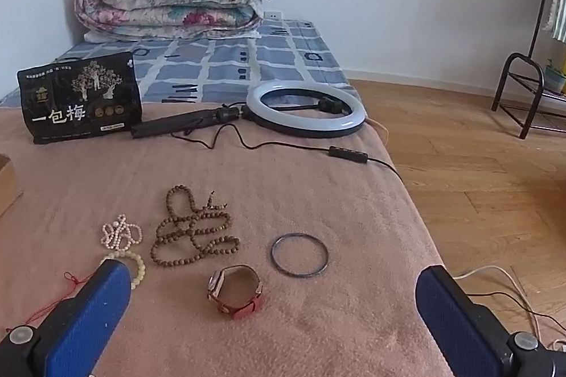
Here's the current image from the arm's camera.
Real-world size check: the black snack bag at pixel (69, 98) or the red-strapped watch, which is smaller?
the red-strapped watch

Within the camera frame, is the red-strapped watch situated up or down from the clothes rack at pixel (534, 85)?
down

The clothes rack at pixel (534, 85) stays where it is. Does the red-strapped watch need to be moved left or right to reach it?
right

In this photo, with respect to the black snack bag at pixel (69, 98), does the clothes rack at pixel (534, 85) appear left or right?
right

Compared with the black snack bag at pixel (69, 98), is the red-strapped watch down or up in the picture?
down

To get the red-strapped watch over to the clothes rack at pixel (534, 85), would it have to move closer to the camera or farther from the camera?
farther

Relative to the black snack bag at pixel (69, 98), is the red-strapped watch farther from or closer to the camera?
closer

